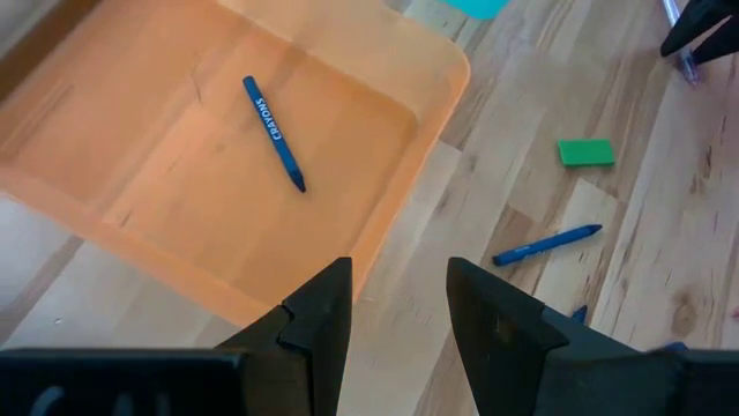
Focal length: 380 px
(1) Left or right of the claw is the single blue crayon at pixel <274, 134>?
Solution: left
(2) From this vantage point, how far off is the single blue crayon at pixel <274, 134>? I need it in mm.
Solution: about 247 mm
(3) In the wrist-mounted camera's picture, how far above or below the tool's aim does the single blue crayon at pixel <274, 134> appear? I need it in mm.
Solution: up 19 mm
